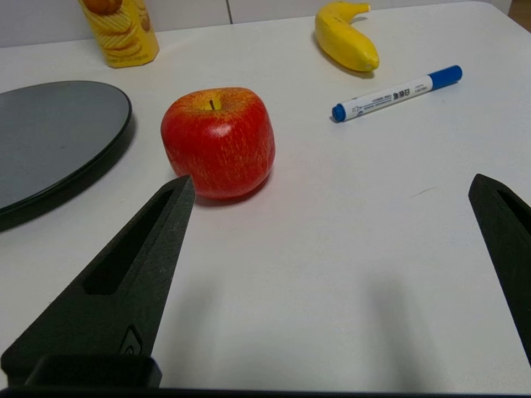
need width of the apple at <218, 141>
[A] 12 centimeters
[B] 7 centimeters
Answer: [B]
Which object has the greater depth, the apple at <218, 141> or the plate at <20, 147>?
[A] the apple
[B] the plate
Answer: [B]
